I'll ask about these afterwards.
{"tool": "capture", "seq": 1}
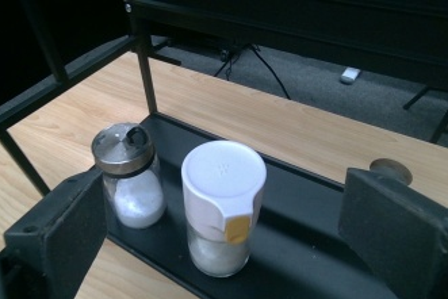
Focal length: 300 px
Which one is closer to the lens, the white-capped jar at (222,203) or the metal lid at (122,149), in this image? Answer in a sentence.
In this photo, of the white-capped jar at (222,203) and the metal lid at (122,149), the one closer to the camera is the white-capped jar.
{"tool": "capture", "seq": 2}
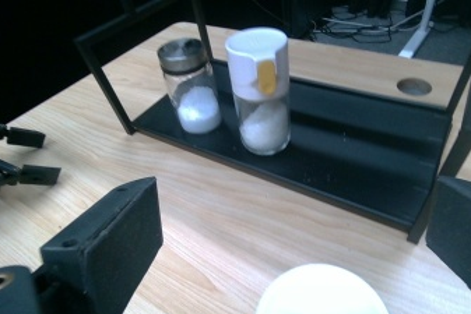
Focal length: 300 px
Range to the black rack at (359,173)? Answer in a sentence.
Seen from the camera, the black rack at (359,173) lies at a depth of 331 millimeters.
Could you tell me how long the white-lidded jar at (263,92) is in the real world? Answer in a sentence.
At full length, the white-lidded jar at (263,92) measures close to 132 millimeters.
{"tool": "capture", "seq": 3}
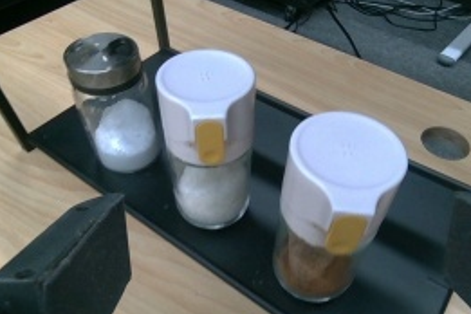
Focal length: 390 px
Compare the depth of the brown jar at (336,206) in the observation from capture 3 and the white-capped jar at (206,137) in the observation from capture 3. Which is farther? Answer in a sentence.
Out of the brown jar at (336,206) in the observation from capture 3 and the white-capped jar at (206,137) in the observation from capture 3, the one further from the camera is the white-capped jar.
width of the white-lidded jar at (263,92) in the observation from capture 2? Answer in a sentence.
To fit around the white-lidded jar at (263,92) in the observation from capture 2, the fingers should spread 54 millimeters.
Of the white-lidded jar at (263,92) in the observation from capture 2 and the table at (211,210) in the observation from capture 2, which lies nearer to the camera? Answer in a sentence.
Between the white-lidded jar at (263,92) in the observation from capture 2 and the table at (211,210) in the observation from capture 2, the lens is nearest to the white-lidded jar.
